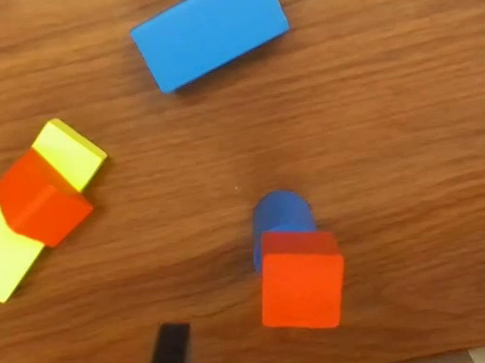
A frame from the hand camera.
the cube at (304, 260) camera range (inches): 9.3
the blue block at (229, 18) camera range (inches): 10.7
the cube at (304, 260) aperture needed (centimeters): 2.8
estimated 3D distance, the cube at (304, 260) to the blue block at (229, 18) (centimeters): 10.6
